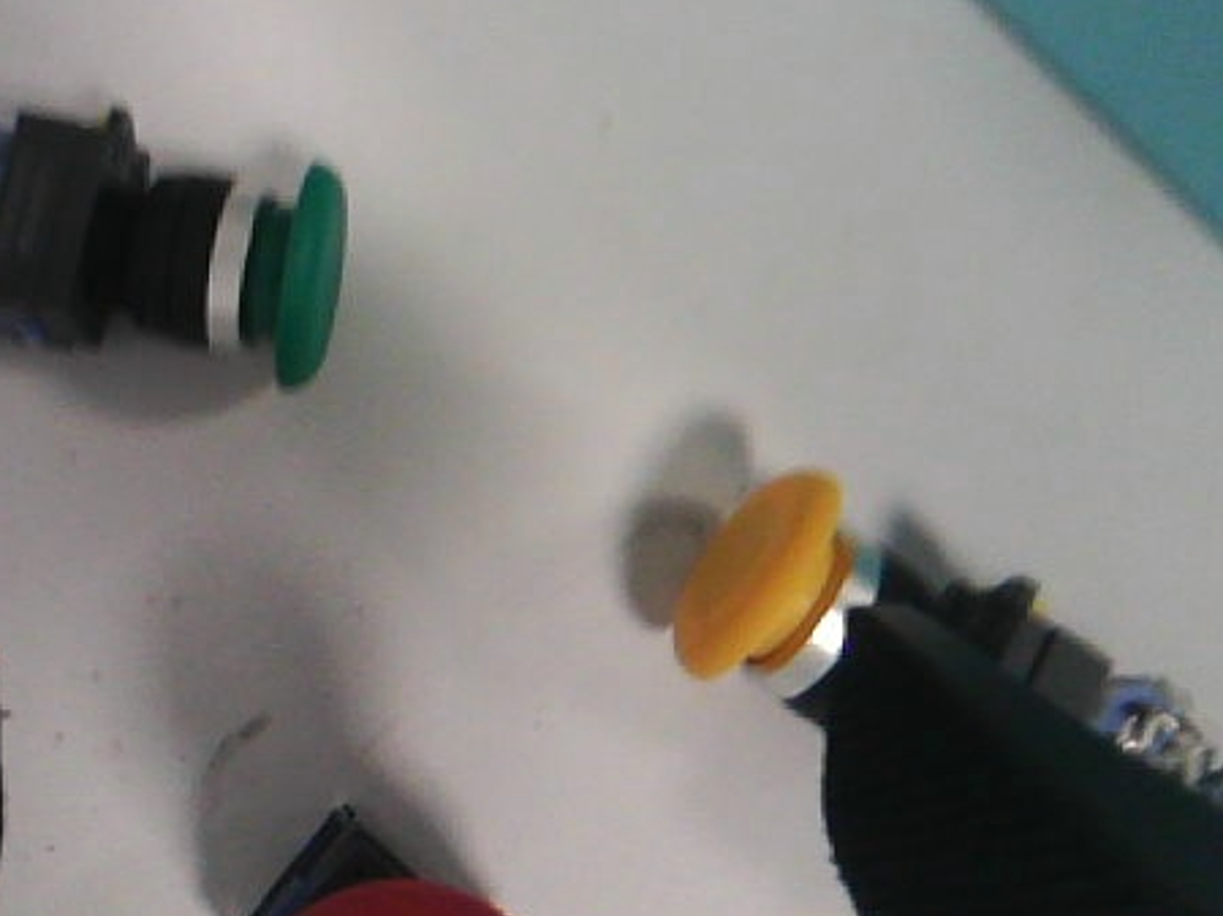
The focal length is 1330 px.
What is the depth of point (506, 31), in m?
0.26
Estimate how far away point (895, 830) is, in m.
0.10
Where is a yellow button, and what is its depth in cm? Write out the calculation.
Location: (756, 585)
Endpoints: (696, 675), (828, 476)
Size in the image = sqrt((828 - 696)**2 + (675 - 476)**2) = 239 px
Physical size ~ 3.6 cm
Distance = focal length * physical size / size in the image = 1330 * 3.6 / 239 = 20.0 cm
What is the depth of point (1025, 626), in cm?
20.2
